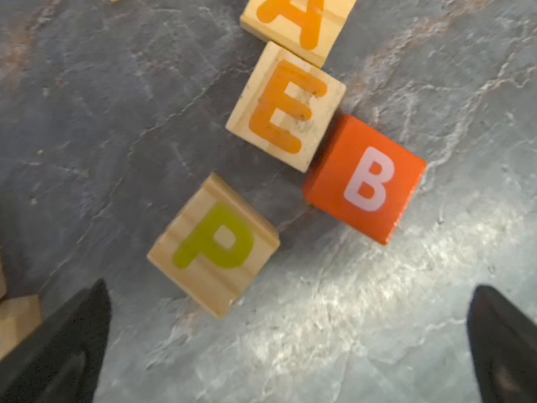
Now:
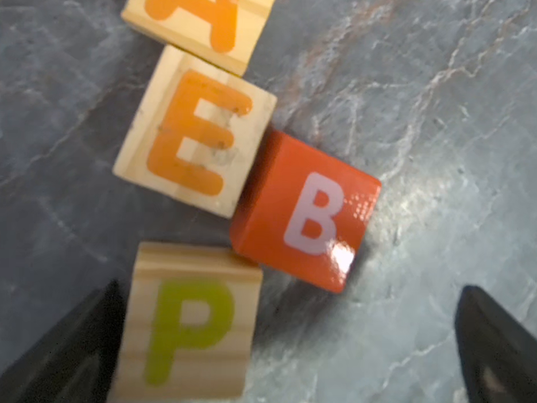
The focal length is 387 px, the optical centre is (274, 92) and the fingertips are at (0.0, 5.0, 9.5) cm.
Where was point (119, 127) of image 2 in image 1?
[229, 99]
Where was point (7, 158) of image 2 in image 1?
[154, 113]
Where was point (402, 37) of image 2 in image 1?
[456, 49]
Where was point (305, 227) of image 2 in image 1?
[361, 188]
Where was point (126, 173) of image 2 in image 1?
[234, 129]
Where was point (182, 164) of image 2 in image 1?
[273, 128]
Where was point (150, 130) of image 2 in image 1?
[253, 101]
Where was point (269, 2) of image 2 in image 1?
[345, 14]
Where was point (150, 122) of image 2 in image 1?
[253, 94]
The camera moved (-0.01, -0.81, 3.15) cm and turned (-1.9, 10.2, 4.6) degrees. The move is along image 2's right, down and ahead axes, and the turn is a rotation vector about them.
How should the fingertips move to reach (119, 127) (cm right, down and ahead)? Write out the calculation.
Same point in image 1: (229, 99)
Lens distortion: small
With the camera's turn undone = (229, 99) rotated by (1.9, -10.2, -4.6) degrees = (157, 93)
Shift in x = 157 − 119 = 38 px
Pixels from centre = 157 − 274 = -117 px
Depth = (focal length × move right − pixels from centre × move ahead) / shift = (387 × (-0.01) − (-117) × 3.15) / 38 = (-3.87 − (-368.55)) / 38 = 364.68 / 38 = 9.6 cm
Right of the camera = (x − centre x) × depth / focal length = (119 − 274) × 9.6 / 387 = -3.8 cm
Down from the camera = (y − centre y) × depth / focal length = (127 − 92) × 9.6 / 387 = 0.9 cm
Offset = (right, down, depth) − fingertips = (-3.8, 0.9, 9.6) − (0.0, 5.0, 9.5) = (-3.8, -4.1, 0.1) cm
Between the fingers? no
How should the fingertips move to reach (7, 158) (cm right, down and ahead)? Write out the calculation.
Same point in image 1: (154, 113)
Lens distortion: small
With the camera's turn undone = (154, 113) rotated by (1.9, -10.2, -4.6) degrees = (75, 114)
Shift in x = 75 − 7 = 68 px
Pixels from centre = 75 − 274 = -199 px
Depth = (focal length × move right − pixels from centre × move ahead) / shift = (387 × (-0.01) − (-199) × 3.15) / 68 = (-3.87 − (-626.85)) / 68 = 622.98 / 68 = 9.2 cm
Right of the camera = (x − centre x) × depth / focal length = (7 − 274) × 9.2 / 387 = -6.3 cm
Down from the camera = (y − centre y) × depth / focal length = (158 − 92) × 9.2 / 387 = 1.6 cm
Offset = (right, down, depth) − fingertips = (-6.3, 1.6, 9.2) − (0.0, 5.0, 9.5) = (-6.3, -3.4, -0.3) cm
Between the fingers? no
